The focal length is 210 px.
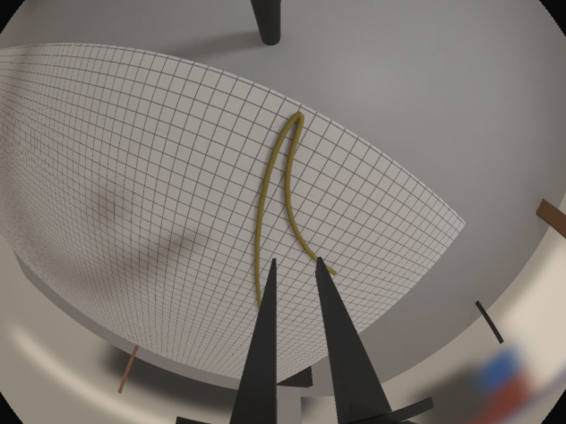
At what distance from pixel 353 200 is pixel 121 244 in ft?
1.240

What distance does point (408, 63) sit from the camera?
2.479 feet

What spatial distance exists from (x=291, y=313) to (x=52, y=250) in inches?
25.60

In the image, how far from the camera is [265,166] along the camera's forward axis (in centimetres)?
22.9

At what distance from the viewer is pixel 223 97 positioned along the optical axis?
0.191m

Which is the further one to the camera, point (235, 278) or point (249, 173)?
point (235, 278)

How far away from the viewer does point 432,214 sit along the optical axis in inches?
10.32

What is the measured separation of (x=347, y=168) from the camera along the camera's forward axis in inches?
9.09

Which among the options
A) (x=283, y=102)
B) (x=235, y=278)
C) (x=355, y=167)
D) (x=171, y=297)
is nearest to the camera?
(x=283, y=102)

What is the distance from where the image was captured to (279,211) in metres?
0.256

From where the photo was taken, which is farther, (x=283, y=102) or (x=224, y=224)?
(x=224, y=224)

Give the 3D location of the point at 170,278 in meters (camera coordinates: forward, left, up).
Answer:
(0.316, 0.198, -0.117)

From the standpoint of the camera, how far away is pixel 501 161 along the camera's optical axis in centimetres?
97.4

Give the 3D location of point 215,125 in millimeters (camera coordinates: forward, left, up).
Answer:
(205, 74, 94)

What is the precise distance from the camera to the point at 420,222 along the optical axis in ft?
0.880

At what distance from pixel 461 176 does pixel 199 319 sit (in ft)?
5.391

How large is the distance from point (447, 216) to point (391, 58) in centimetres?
97.6

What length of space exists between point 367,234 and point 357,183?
8.1 centimetres

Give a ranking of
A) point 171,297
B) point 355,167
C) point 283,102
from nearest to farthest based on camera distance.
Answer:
point 283,102
point 355,167
point 171,297

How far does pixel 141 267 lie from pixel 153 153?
21.8 centimetres

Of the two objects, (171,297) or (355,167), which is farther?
(171,297)

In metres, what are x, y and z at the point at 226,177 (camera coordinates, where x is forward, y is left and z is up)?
(0.234, 0.066, 0.040)

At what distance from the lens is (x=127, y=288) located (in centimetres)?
34.0
